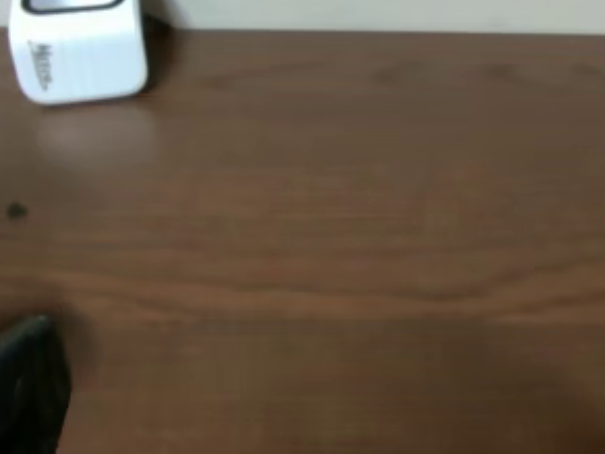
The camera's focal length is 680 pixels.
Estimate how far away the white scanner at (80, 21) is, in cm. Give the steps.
Real size ≈ 8.5 cm
Endpoints: (9, 29), (139, 15)
Apparent size = sqrt((139 - 9)^2 + (29 - 15)^2) = 131 px
Depth = focal length * real size / apparent size = 680 * 8.5 / 131 = 44.1 cm
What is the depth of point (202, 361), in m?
0.294
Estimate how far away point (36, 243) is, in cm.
35.8
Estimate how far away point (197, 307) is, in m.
0.320
